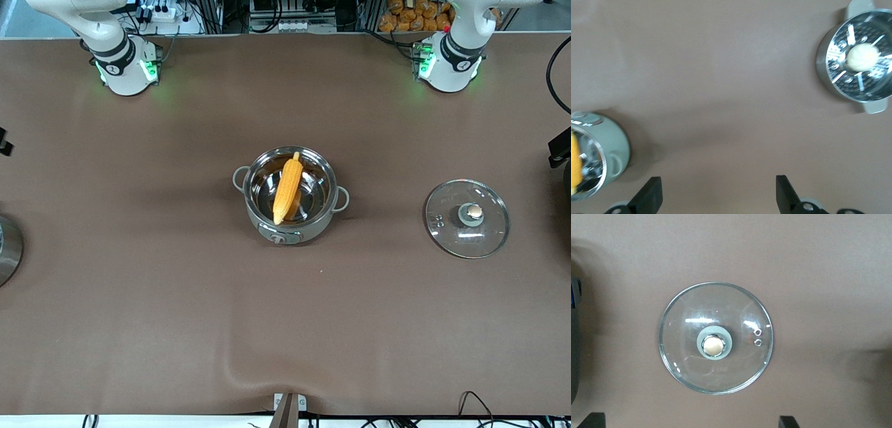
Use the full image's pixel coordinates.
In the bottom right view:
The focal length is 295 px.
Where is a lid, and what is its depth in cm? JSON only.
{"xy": [715, 338], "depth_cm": 56.0}
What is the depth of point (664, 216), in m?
0.586
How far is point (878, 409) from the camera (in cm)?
61.6
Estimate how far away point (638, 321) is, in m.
0.626
